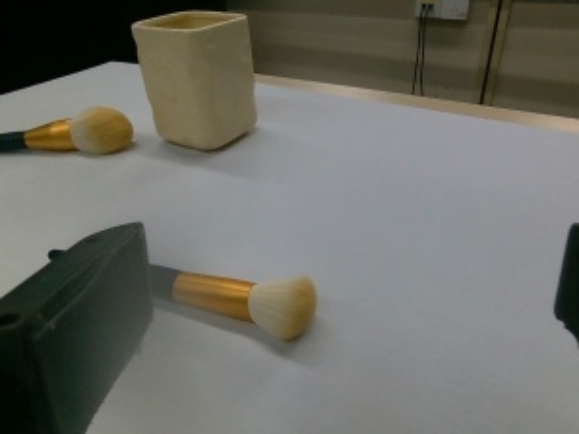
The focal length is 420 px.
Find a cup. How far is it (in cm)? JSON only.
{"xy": [194, 53], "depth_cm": 33.5}
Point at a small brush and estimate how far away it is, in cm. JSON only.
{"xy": [97, 132], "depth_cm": 38.0}
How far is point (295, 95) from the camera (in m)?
0.517
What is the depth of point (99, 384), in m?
0.070
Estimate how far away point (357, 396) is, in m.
0.182
